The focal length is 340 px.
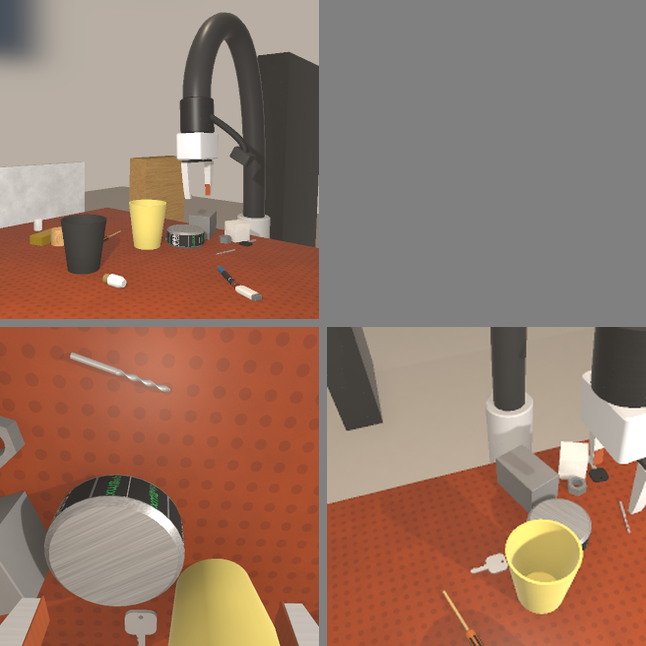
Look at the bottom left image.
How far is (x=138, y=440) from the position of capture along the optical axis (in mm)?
206

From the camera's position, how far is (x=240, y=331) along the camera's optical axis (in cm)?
17.6

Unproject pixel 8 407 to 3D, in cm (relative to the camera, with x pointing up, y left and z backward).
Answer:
(4.5, 8.6, -19.7)

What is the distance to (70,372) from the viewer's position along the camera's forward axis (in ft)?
0.615

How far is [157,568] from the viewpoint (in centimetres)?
20.8

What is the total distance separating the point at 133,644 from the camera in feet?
0.968

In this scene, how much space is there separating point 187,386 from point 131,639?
0.708 ft

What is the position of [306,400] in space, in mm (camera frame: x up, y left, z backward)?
(49, -84, -193)

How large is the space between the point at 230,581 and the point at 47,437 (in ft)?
0.486

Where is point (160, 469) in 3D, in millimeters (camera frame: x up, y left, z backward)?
(11, -1, -215)

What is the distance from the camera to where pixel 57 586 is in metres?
0.263

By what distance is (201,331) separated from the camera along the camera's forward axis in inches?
6.95

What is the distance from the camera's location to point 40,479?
0.719ft

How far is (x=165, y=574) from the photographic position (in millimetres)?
210
